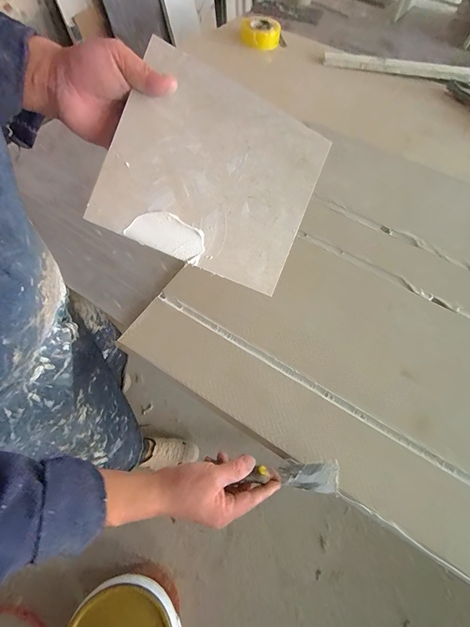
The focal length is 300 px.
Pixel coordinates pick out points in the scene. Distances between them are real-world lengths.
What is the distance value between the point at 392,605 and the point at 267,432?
3.429 ft

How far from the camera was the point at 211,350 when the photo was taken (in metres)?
0.485

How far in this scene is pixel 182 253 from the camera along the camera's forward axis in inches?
13.18

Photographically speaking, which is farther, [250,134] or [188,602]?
[188,602]

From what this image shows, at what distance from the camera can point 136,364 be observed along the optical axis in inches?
50.83

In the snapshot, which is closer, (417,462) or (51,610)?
(417,462)

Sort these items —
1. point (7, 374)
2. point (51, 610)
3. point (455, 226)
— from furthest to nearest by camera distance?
point (51, 610) → point (455, 226) → point (7, 374)

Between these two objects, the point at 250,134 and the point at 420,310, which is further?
the point at 420,310

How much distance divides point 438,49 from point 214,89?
1.212m

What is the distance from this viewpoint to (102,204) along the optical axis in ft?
1.023

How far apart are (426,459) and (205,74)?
0.565 m

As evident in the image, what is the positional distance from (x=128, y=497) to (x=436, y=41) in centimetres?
160.3

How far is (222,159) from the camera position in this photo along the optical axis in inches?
13.20

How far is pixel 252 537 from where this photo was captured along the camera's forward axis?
3.331 feet

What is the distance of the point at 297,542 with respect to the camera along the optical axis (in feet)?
3.280

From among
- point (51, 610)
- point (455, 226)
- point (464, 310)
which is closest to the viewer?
point (464, 310)

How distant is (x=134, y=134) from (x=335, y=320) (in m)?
0.408

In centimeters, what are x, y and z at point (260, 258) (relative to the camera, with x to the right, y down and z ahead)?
(3.0, -6.5, 35.4)

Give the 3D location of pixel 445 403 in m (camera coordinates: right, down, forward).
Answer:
(0.327, 0.139, 0.465)

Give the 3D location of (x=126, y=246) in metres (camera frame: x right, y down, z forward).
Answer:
(-0.212, -0.132, 0.587)

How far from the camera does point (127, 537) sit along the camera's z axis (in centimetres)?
102.3

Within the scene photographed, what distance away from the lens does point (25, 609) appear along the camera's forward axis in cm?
91.5

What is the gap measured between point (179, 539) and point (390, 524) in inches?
35.34
